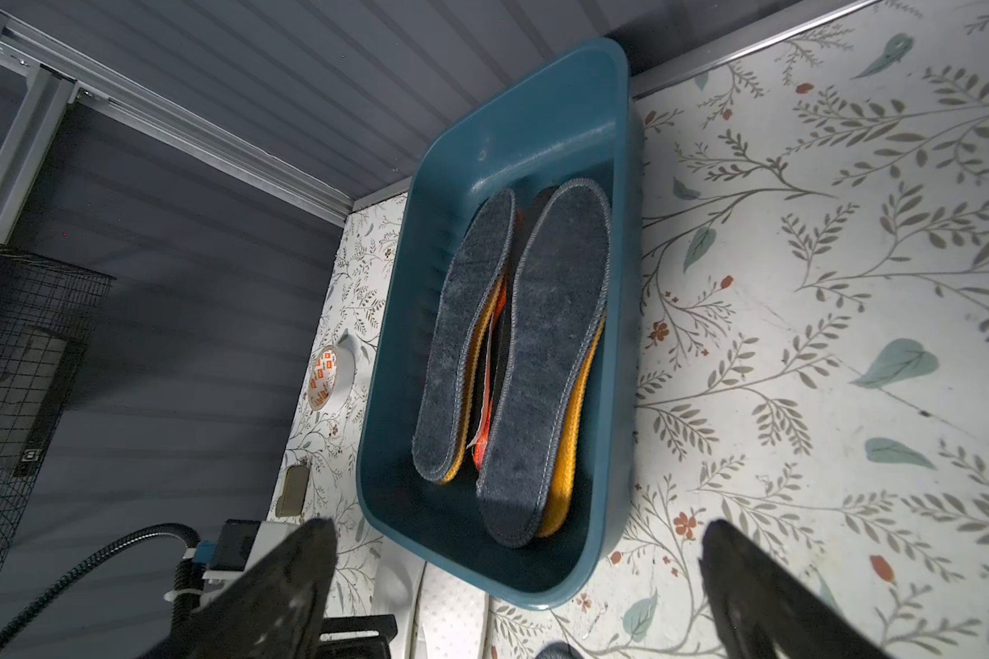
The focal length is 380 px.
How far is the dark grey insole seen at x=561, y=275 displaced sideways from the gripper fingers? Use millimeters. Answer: Right by 29 mm.
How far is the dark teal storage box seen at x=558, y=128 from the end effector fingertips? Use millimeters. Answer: About 325 mm.
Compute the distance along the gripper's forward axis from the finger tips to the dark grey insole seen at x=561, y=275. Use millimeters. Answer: About 208 mm.
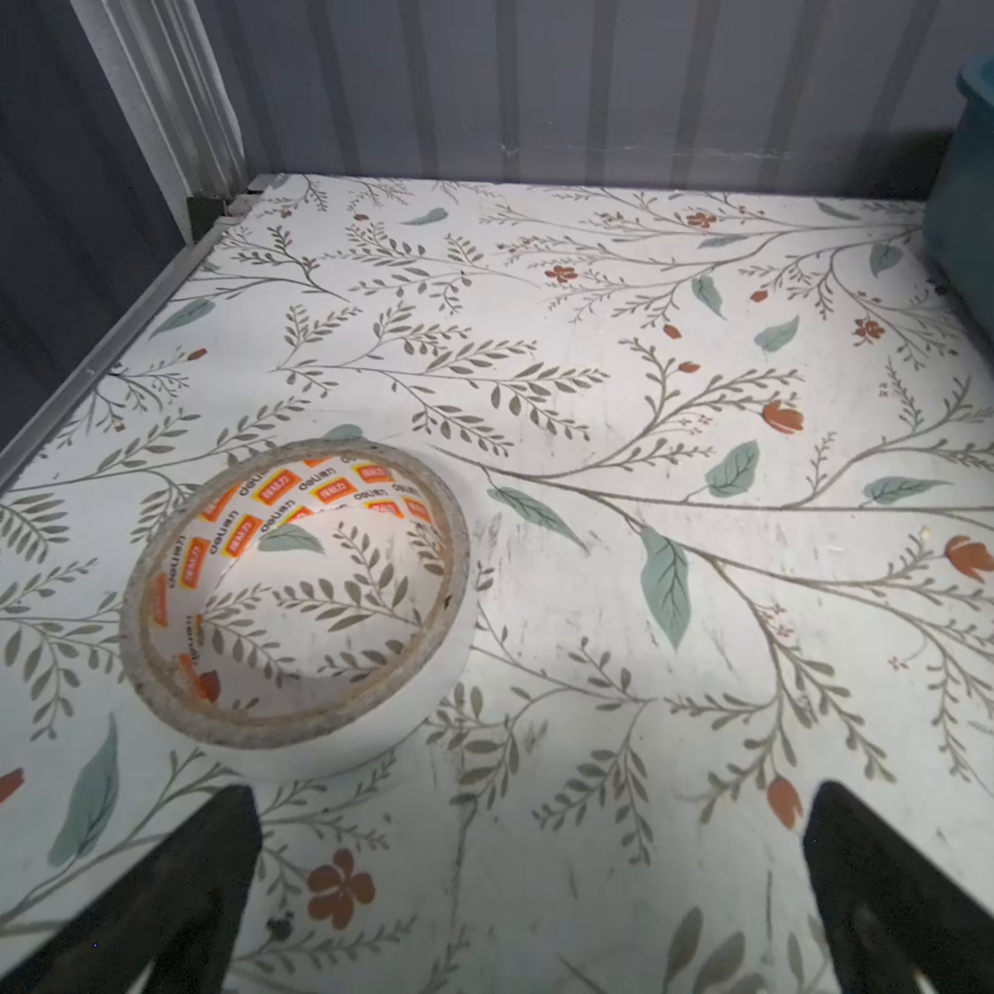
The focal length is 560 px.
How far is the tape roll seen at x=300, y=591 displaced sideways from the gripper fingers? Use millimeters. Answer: Left by 70 mm.
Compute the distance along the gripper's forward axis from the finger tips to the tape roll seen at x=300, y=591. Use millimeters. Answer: About 78 mm.
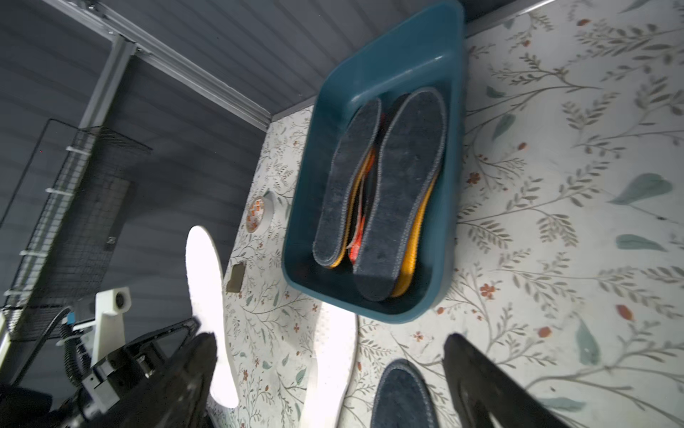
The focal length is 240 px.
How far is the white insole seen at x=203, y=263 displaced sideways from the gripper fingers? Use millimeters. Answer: Left by 163 mm.
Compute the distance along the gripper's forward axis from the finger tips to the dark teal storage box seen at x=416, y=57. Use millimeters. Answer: About 340 mm.
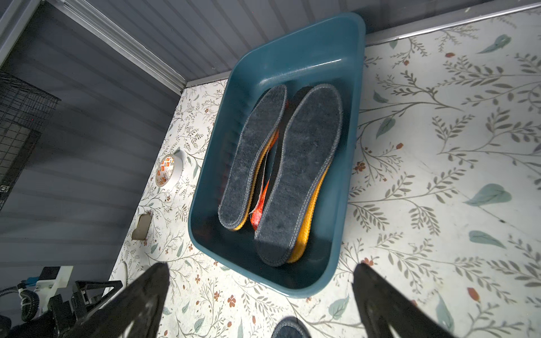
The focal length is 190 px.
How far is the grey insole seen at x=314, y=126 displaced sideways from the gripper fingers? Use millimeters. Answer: Right by 75 mm.
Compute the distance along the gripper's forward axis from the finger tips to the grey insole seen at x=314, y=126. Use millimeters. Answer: About 211 mm.
